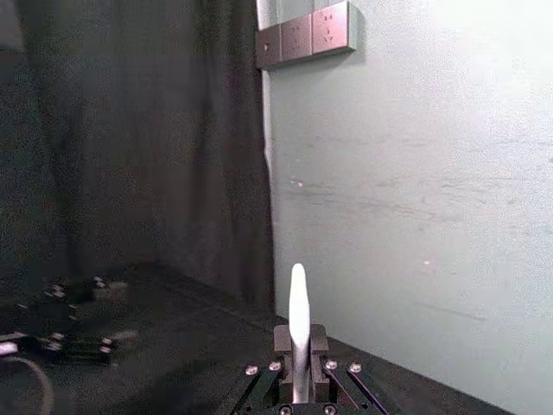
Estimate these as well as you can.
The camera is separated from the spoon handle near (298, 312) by 15cm.
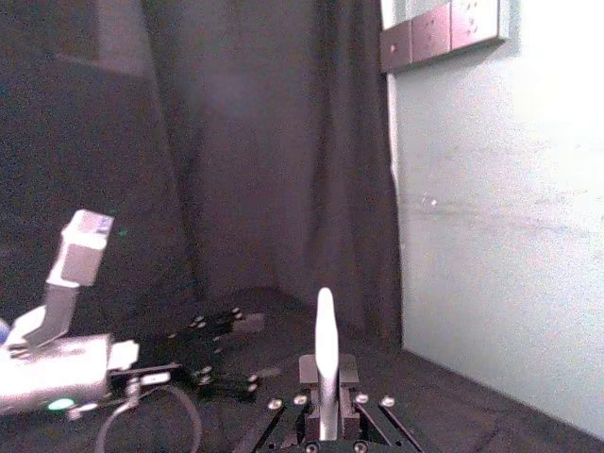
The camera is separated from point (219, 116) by 79cm.
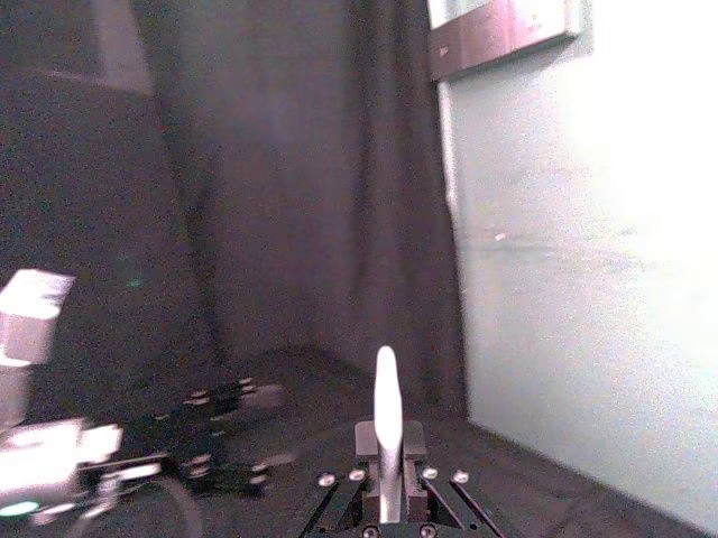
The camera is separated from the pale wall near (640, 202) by 62cm.
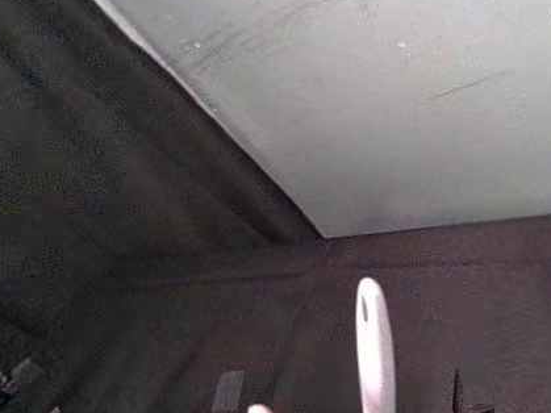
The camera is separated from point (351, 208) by 102cm.
